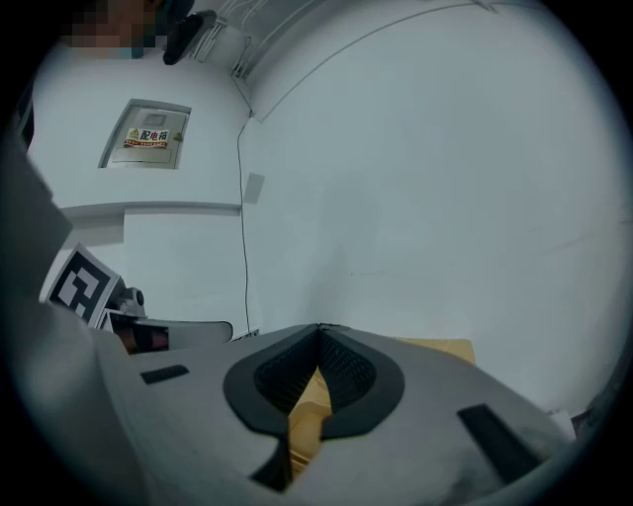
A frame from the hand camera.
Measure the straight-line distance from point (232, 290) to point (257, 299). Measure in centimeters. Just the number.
17.6
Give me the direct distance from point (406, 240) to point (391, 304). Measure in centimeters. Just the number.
21.4
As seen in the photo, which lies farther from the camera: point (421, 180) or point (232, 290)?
point (232, 290)
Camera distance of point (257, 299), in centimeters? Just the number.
89.1
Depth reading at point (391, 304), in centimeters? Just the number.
44.8
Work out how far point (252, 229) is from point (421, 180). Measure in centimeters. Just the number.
89.8
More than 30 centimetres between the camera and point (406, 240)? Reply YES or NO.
YES
